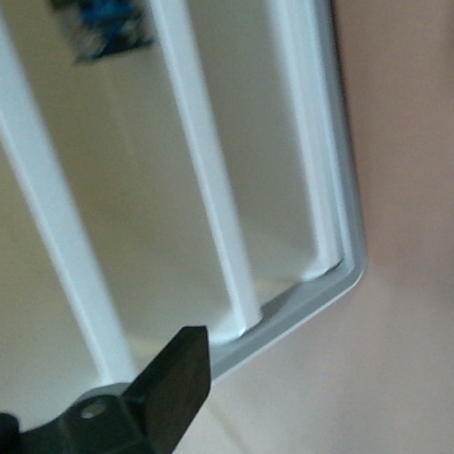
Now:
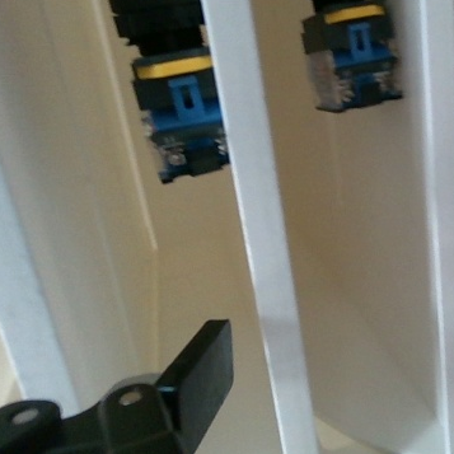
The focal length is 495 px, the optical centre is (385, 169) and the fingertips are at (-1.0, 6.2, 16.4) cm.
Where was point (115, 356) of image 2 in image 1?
out of view
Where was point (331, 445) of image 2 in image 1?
[145, 351]
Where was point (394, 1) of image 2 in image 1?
out of view
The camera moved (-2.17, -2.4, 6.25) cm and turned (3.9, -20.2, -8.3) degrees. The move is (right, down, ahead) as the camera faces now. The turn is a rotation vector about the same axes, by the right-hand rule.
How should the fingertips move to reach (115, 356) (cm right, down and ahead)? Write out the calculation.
Same point in image 1: out of view, so can't triangulate
Depth by eye ≈ 19.9 cm
Right of the camera ≈ -11.0 cm
Down from the camera ≈ 7.6 cm
From the fingertips = (right, down, depth) − fingertips = (-11.0, 7.6, 19.9) − (-1.0, 6.2, 16.4) = (-10.0, 1.4, 3.5) cm
Between the fingers? no
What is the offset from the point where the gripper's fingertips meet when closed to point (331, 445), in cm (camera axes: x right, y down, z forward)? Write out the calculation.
Same point in image 1: (145, 351)
Lens distortion: small
Without the rotation = (145, 351) rotated by (-3.9, 20.2, 8.3) degrees = (309, 347)
Disparity in y = 347 − 445 = -98 px
Pixels from centre = 347 − 169 = 178 px
Depth = (focal length × move down − pixels from centre × move ahead) ÷ disparity = (495 × (-2.4) − 178 × 6.25) ÷ (-98) = (-1188 − 1112.5) ÷ (-98) = -2300.5 ÷ (-98) = 23.5 cm
Right of the camera ≈ -2.6 cm
Down from the camera ≈ 13.3 cm
From the fingertips = (right, down, depth) − fingertips = (-2.6, 13.3, 23.5) − (-1.0, 6.2, 16.4) = (-1.6, 7.1, 7.1) cm
Between the fingers? no
